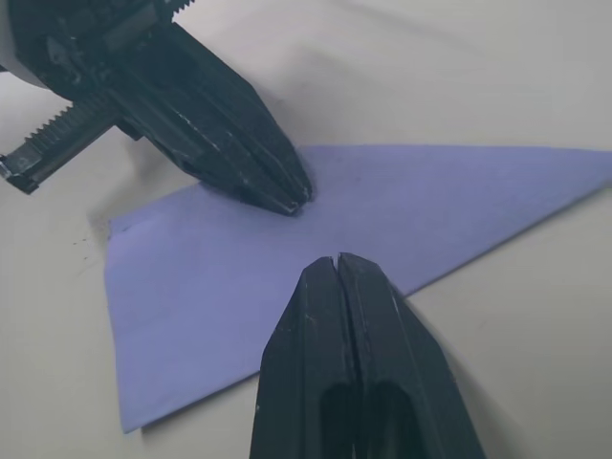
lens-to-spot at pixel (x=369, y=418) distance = 5.9 cm
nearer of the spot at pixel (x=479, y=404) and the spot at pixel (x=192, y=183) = the spot at pixel (x=479, y=404)
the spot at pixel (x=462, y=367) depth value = 8.3 cm
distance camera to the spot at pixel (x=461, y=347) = 8.5 cm
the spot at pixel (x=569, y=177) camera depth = 9.9 cm
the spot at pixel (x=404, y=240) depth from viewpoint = 10.1 cm
